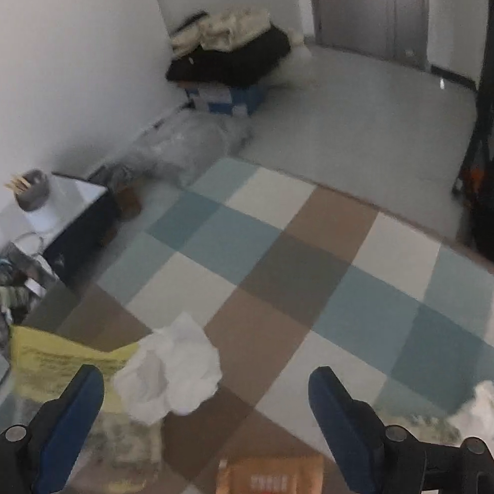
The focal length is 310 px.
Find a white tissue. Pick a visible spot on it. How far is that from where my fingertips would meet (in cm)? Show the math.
Where the fingertips would meet: at (210, 370), depth ≈ 12.9 cm
White tissue: at (173, 371), depth ≈ 17.6 cm
Ahead = object depth − fingertip depth = 17.6 − 12.9 = 4.7 cm
Right of the fingertips ≈ -2.1 cm
Down from the fingertips ≈ 1.4 cm
Straight-line distance = √(ahead² + right² + down²) = √(4.7² + (-2.1)² + 1.4²) = 5.3 cm
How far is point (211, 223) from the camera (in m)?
0.266
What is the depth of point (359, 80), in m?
1.277
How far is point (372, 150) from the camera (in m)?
0.924
